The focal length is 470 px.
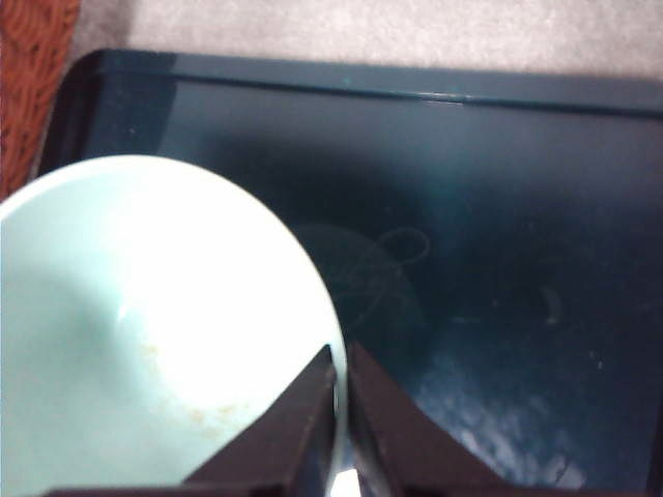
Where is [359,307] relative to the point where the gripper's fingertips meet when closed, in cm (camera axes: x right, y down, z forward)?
(0.6, -0.8, 4.3)

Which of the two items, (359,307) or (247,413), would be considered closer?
(247,413)

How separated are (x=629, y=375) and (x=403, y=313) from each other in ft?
0.227

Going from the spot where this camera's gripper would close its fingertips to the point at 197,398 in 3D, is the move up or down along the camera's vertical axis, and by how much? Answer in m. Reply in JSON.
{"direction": "down", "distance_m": 0.018}

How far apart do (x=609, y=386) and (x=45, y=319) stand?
165 mm

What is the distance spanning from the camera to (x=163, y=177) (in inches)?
4.46

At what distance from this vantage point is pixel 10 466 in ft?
0.388

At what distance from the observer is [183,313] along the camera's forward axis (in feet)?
0.491

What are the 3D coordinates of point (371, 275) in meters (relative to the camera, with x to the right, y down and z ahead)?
(0.011, 0.010, 0.166)

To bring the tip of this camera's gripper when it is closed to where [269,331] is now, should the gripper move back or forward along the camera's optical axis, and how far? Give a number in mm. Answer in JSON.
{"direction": "forward", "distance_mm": 21}

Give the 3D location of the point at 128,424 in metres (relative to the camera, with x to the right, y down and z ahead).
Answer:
(-0.064, 0.054, 0.143)

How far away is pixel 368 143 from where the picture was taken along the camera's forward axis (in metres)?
0.172

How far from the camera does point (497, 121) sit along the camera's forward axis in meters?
0.158

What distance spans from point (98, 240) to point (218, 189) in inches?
1.84

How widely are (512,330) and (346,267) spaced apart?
0.195 feet

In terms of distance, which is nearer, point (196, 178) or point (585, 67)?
point (196, 178)

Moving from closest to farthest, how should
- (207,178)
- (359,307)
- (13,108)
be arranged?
(207,178) → (359,307) → (13,108)

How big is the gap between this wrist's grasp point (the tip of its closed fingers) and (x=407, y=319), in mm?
44

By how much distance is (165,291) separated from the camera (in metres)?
0.148

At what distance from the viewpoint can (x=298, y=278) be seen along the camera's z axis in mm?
103

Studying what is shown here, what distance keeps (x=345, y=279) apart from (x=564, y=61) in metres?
0.104

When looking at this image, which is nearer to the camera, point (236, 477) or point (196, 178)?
point (236, 477)

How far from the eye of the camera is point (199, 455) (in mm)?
141

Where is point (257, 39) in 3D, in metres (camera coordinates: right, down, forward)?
(-0.034, -0.086, 0.195)

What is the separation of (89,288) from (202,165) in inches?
2.85

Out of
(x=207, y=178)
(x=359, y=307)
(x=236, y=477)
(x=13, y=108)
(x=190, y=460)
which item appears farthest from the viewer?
(x=13, y=108)

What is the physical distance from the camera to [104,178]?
0.113m
